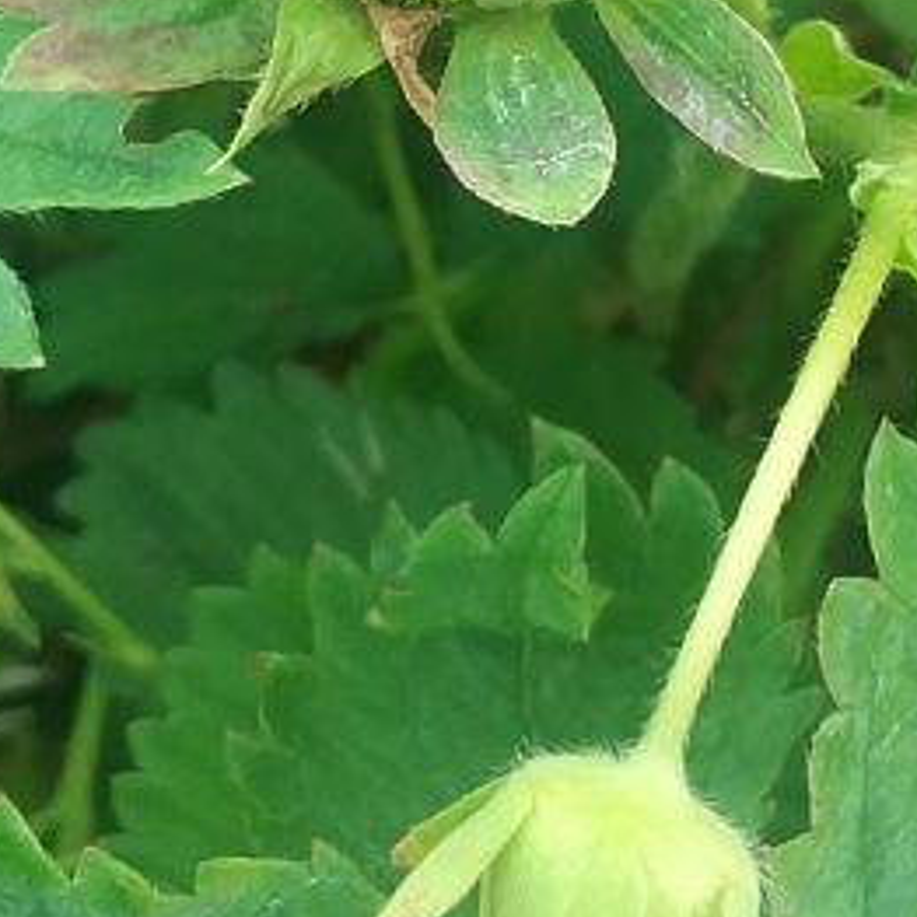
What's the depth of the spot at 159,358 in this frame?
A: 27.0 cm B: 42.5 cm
A

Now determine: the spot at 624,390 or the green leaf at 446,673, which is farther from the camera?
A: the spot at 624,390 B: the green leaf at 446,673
A

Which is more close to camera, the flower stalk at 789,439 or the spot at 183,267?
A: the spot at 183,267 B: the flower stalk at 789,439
B

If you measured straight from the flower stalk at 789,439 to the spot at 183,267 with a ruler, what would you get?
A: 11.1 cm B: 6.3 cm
A

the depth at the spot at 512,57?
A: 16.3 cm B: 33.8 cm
A

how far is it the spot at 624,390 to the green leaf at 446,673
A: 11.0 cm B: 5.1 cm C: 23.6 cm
B

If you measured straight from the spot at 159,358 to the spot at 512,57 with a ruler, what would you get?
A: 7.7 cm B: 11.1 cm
B

